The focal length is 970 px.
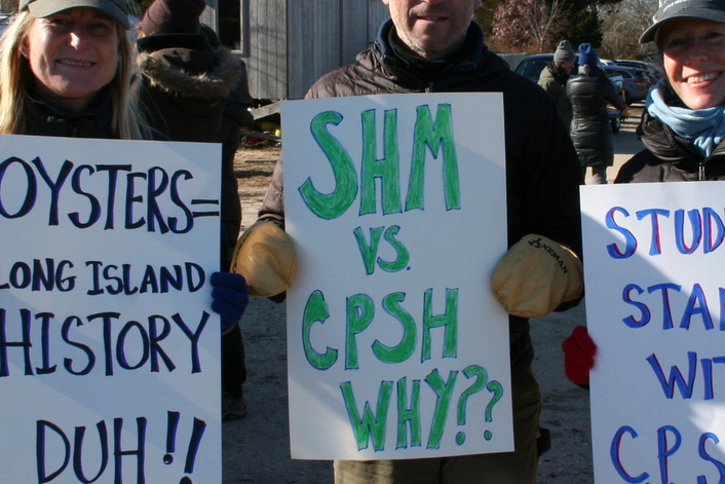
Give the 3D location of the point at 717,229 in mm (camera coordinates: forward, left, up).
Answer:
(1926, -720, 25)

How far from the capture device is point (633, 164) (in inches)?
85.3

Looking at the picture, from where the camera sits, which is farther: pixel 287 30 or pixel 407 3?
pixel 287 30

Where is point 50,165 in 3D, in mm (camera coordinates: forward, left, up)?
(2031, 630, 155)

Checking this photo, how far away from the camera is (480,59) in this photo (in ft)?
7.22

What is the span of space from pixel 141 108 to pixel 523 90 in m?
0.91

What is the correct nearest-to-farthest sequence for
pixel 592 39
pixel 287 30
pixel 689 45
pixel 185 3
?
pixel 689 45
pixel 185 3
pixel 287 30
pixel 592 39

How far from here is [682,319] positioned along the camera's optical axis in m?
1.94

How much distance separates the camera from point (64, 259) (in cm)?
203

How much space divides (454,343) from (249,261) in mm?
470

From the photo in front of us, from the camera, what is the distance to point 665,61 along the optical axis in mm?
2032

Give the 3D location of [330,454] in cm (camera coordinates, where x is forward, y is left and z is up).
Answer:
(209, 7, -45)

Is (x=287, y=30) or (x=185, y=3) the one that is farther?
(x=287, y=30)

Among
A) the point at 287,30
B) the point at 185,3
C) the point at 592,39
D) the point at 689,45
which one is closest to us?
the point at 689,45

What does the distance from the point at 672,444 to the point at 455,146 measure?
767 mm

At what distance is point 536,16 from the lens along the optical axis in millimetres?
42187

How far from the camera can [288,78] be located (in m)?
22.8

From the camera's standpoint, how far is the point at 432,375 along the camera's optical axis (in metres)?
2.09

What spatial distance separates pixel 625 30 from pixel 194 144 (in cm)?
4698

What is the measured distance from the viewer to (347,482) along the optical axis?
224cm

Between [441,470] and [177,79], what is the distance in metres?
2.58

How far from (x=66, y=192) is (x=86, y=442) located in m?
0.51

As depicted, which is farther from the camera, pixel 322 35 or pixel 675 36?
pixel 322 35
